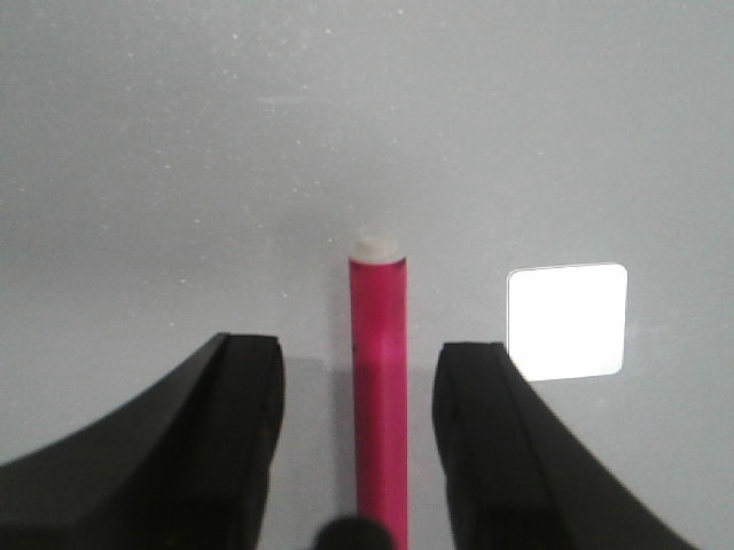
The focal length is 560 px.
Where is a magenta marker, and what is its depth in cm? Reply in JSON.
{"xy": [379, 268], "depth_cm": 15.5}
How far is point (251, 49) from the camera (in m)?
0.150
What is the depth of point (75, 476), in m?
0.066
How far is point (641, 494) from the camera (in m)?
0.182
